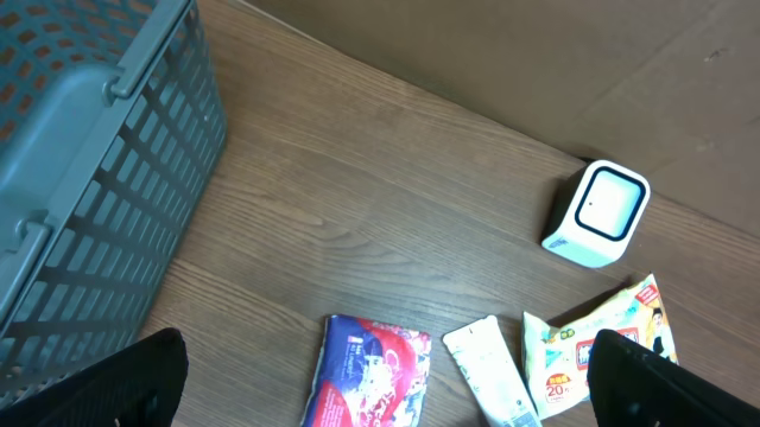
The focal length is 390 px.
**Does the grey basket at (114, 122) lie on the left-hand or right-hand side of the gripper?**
left

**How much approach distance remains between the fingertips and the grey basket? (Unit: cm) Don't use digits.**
eighteen centimetres

